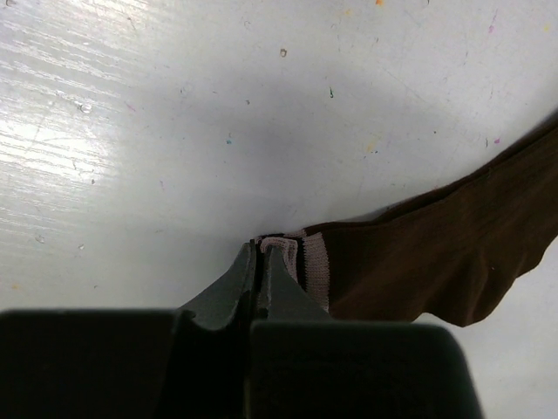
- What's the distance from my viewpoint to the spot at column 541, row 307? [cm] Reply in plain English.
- The distance from the camera to the spot at column 541, row 307 is 24.6 cm.
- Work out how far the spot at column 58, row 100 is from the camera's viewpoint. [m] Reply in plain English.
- The camera sees the spot at column 58, row 100 at a depth of 0.116 m.
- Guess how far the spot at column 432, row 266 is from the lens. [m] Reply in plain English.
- The distance from the camera to the spot at column 432, row 266 is 0.191 m.
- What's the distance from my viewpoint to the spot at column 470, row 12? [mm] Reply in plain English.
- The spot at column 470, row 12 lies at roughly 145 mm from the camera.
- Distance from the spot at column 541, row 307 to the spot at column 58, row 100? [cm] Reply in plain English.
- Going straight from the spot at column 58, row 100 to the spot at column 541, row 307 covers 31.7 cm.
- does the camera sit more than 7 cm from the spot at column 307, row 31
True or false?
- true
